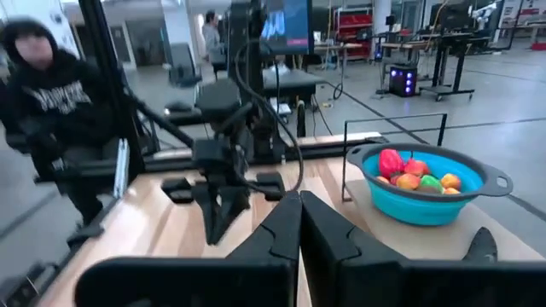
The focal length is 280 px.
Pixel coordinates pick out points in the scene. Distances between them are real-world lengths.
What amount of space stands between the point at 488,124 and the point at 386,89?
192.8 cm

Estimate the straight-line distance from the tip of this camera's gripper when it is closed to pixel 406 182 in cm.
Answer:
39.3

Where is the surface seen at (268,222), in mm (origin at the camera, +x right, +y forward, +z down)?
(-1, 77, 18)

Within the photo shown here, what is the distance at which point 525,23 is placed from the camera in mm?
4823

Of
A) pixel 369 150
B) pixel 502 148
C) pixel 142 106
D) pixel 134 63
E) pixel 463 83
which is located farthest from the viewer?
pixel 463 83

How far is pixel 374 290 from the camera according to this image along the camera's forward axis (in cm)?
4.4

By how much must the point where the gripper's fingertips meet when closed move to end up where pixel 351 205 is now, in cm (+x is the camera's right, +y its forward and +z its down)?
(15.7, 48.2, 8.7)

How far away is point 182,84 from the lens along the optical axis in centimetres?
440.8

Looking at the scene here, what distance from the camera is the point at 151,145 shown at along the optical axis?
856mm

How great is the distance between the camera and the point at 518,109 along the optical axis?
364.8cm

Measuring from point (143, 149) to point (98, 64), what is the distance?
0.25 meters

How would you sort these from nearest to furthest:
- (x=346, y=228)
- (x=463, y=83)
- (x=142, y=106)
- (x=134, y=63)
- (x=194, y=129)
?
(x=346, y=228) < (x=142, y=106) < (x=194, y=129) < (x=134, y=63) < (x=463, y=83)

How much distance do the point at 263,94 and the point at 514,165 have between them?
8.999 ft

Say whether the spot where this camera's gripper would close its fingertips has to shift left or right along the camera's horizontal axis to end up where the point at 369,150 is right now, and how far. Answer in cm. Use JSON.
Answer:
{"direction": "right", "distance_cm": 17.5}

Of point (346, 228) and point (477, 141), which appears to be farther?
point (477, 141)

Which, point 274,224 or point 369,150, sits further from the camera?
point 369,150

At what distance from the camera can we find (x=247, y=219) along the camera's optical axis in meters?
0.57

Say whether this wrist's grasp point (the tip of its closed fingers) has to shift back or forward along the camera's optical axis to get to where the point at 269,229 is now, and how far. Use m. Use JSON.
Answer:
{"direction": "back", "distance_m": 0.037}

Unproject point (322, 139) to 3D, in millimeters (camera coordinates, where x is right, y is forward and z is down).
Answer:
(164, 933, -53)

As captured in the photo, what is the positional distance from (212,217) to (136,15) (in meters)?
4.95

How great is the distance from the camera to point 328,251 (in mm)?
67

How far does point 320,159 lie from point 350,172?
10.8 cm

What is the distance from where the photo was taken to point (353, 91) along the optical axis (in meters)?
5.05

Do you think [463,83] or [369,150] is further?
[463,83]

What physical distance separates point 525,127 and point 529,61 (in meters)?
3.26

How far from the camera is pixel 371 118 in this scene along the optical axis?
3706 millimetres

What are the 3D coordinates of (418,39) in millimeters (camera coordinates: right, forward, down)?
(2382, 4528, -1895)
